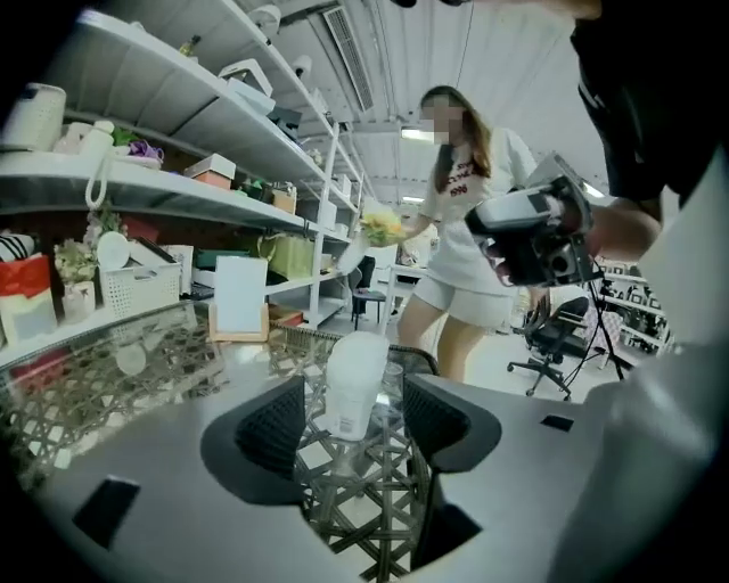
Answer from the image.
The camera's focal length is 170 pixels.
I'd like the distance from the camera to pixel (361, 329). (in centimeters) 192 cm
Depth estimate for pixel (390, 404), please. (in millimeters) 188 mm
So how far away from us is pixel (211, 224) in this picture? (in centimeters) 94 cm
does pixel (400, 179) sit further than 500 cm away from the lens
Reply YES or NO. NO
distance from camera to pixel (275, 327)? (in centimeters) 33 cm
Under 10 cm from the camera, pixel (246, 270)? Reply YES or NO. NO
